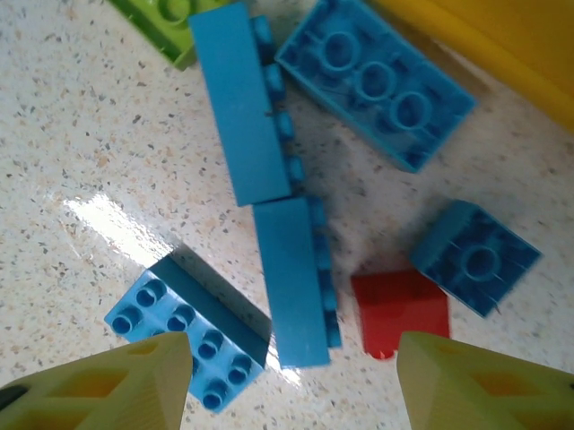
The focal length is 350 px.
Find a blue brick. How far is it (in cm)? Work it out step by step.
Pixel: (347, 57)
Edge pixels: (304, 21), (444, 140)
Size in pixels = √((444 − 304)² + (140 − 21)²) = 184 px
Real size ≈ 6.2 cm
Distance = focal length × real size / size in pixels = 350 × 6.2 / 184 = 11.8 cm
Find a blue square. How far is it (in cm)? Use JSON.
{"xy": [469, 253], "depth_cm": 12.9}
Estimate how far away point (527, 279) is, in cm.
15.2
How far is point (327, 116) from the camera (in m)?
0.14
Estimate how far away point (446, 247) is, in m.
0.13
